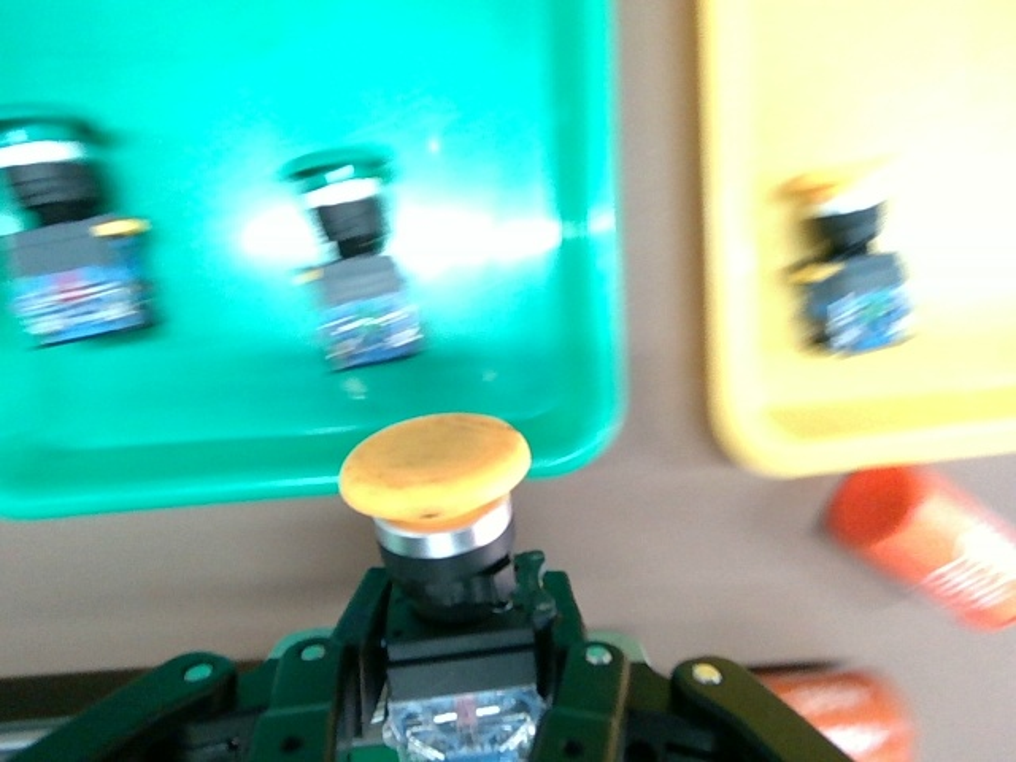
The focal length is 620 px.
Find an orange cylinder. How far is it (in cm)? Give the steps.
Pixel: (900, 516)
Opposite edges: (909, 583), (964, 494)
Apparent size = √((964 − 909)² + (583 − 494)²) = 105 px
Real size ≈ 4.7 cm
Distance from the camera = focal length × real size ÷ apparent size = 620 × 4.7 ÷ 105 = 27.8 cm
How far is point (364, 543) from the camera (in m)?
0.266
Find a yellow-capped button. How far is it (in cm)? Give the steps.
Pixel: (424, 472)
Opposite edges: (350, 503), (521, 435)
Apparent size = √((521 − 350)² + (503 − 435)²) = 184 px
Real size ≈ 3.9 cm
Distance from the camera = focal length × real size ÷ apparent size = 620 × 3.9 ÷ 184 = 13.1 cm
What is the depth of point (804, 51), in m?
0.263
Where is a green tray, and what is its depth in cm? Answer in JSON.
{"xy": [213, 405], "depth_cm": 25.1}
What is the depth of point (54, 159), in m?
0.209
